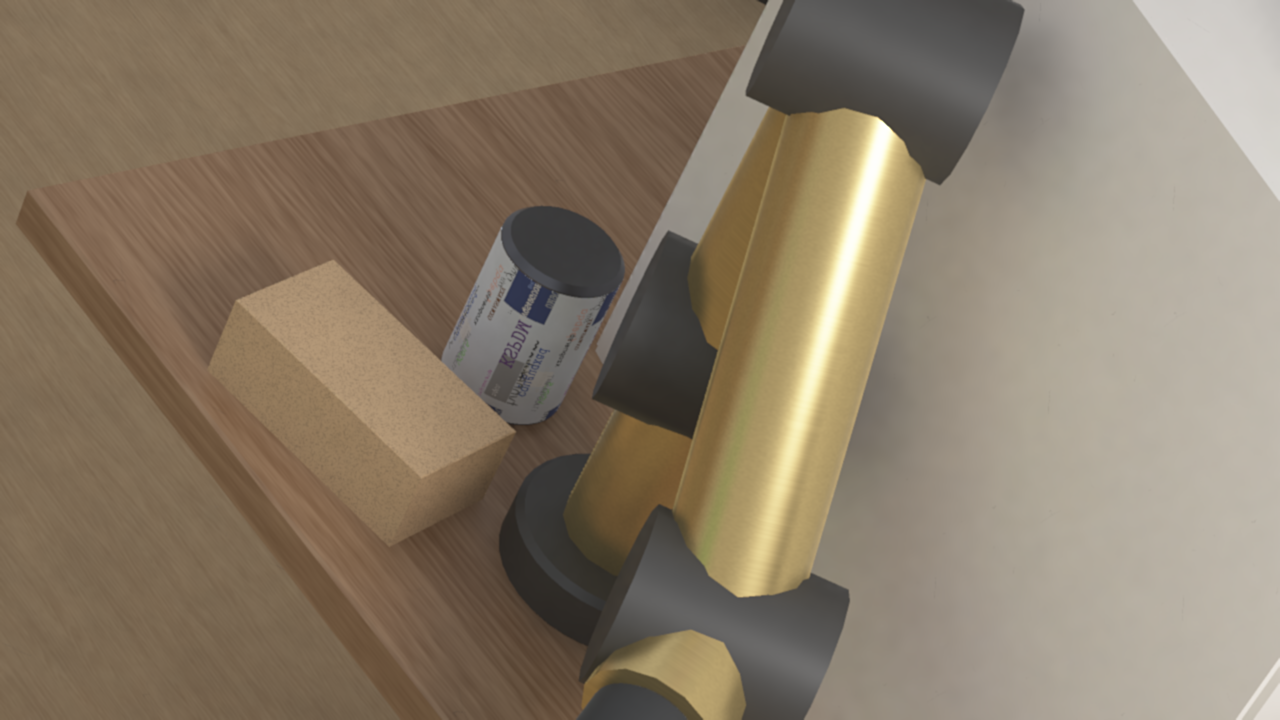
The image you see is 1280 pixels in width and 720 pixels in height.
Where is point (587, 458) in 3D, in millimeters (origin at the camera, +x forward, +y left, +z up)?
(2060, 29, -55)

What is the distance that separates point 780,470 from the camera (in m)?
1.803

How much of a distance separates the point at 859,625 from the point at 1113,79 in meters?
0.354

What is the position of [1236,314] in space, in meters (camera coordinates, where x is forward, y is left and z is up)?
(1.713, -0.277, 0.021)

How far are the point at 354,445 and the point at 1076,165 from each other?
0.434 metres

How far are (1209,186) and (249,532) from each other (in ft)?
4.492

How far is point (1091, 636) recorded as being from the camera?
1808 millimetres

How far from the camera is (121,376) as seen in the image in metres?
3.025

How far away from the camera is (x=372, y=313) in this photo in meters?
2.049

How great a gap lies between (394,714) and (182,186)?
80.1cm

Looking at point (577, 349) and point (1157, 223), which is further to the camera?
point (577, 349)

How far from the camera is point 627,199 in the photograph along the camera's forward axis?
7.582 feet

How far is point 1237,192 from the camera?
1710mm

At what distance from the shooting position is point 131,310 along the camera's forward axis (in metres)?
2.062

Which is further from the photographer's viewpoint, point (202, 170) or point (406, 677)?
point (202, 170)

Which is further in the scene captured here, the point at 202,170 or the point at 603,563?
the point at 202,170

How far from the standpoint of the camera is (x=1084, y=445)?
1.809m
